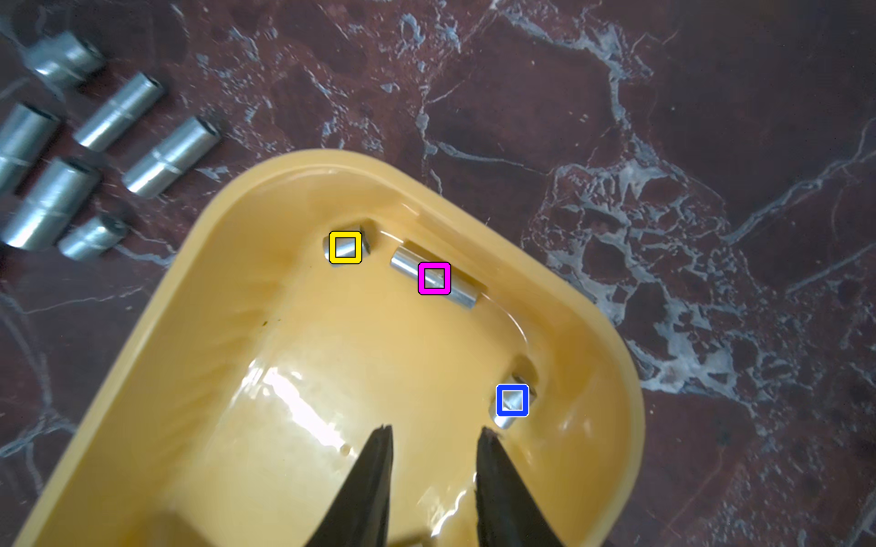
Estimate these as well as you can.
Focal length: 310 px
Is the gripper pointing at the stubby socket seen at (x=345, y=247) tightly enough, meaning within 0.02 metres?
No
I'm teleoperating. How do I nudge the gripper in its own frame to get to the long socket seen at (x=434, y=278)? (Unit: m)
0.001 metres right, then 0.015 metres up, then 0.073 metres forward
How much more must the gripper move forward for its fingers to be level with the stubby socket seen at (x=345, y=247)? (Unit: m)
0.077 metres
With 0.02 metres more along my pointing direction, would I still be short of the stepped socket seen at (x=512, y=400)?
Yes
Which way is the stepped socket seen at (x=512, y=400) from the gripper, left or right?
Right
